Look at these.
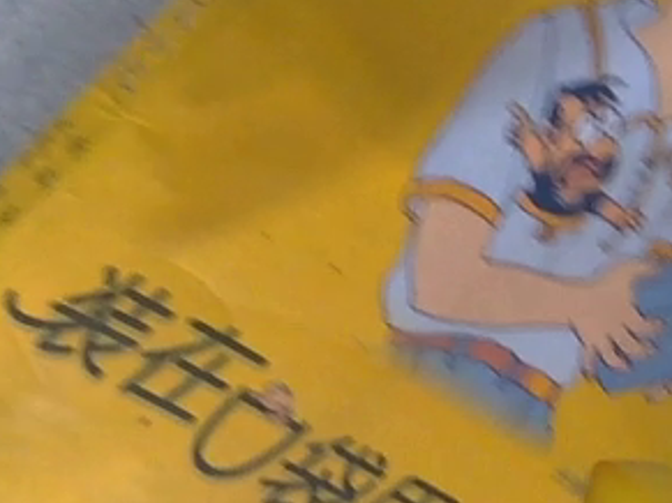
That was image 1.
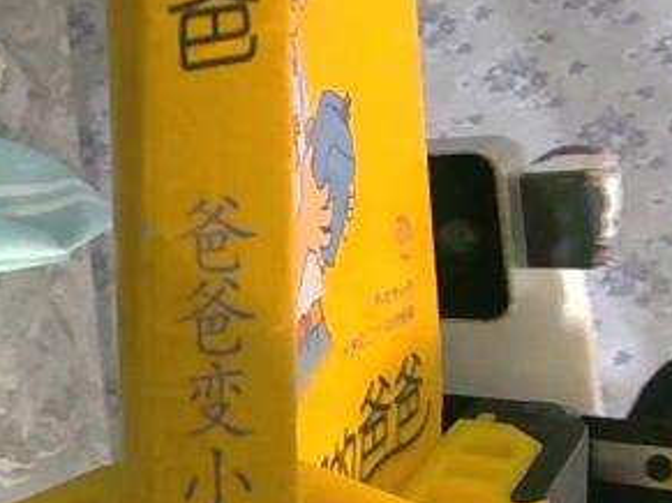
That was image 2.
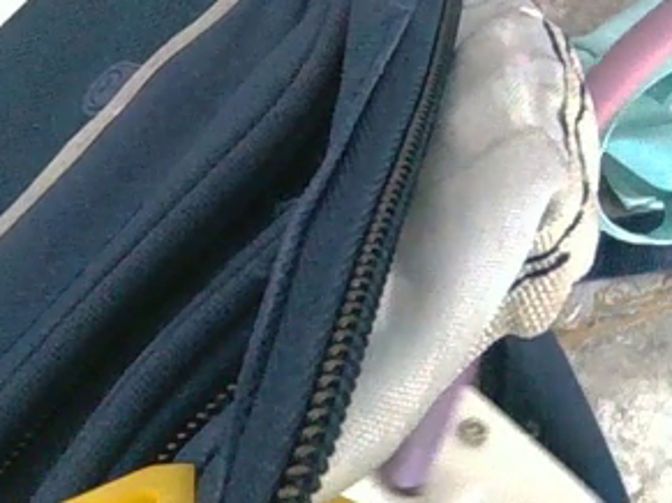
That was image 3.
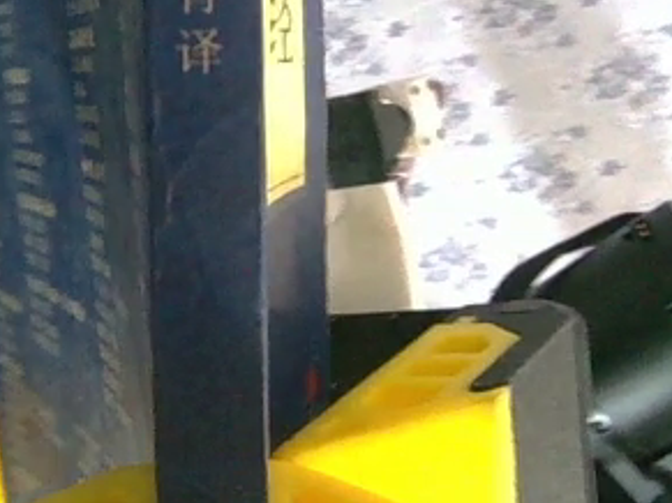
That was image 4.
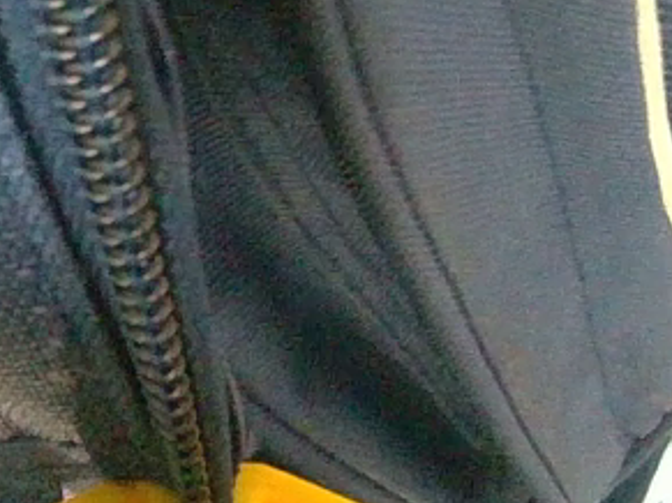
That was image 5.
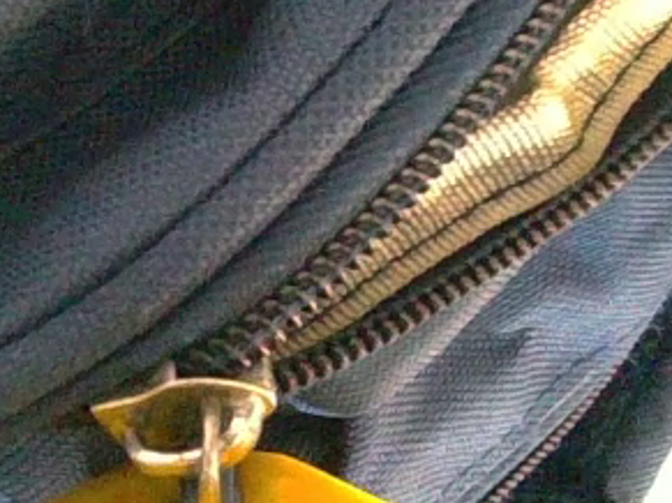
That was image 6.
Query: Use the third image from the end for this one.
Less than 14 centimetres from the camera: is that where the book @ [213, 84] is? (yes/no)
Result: Yes.
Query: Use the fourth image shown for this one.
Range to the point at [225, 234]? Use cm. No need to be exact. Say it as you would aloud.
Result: Six centimetres.
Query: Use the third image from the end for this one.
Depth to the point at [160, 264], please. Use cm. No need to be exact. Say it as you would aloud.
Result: Six centimetres.
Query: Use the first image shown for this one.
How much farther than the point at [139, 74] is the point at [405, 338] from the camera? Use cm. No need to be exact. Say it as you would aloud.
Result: Three centimetres.
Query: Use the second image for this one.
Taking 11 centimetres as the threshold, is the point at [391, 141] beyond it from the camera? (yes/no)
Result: Yes.
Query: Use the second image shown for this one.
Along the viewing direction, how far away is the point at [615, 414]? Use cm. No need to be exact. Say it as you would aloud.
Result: Seventy-one centimetres.
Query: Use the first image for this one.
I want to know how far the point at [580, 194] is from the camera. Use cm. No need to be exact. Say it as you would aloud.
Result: Thirteen centimetres.
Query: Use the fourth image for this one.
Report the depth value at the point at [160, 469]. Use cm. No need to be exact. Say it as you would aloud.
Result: Six centimetres.
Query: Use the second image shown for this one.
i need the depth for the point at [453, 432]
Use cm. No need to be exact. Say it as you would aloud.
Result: Nineteen centimetres.
